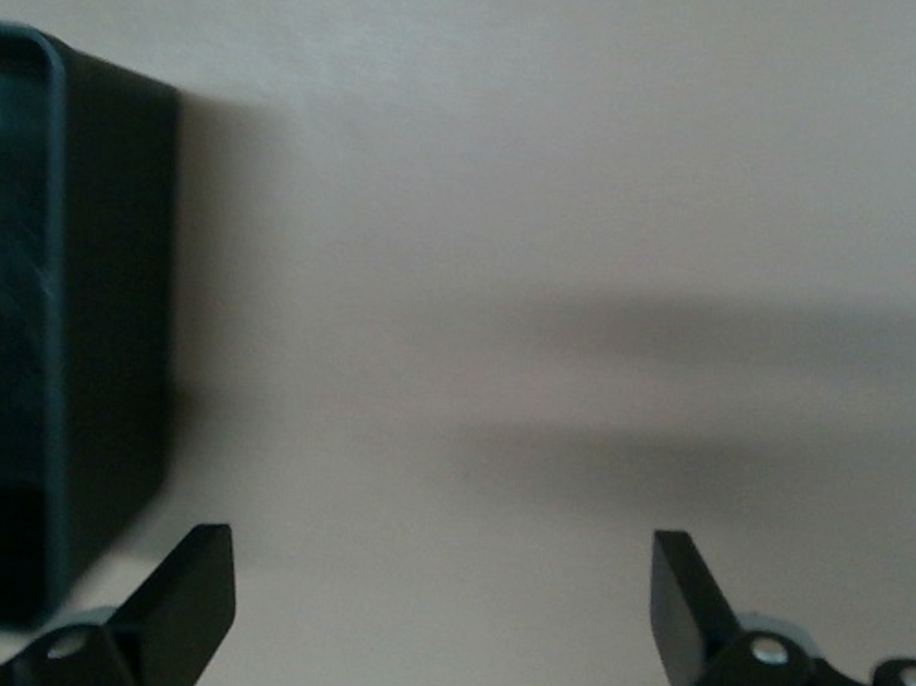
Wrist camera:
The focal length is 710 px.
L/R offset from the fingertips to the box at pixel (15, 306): left 23.0 centimeters
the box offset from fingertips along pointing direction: 19.9 centimeters
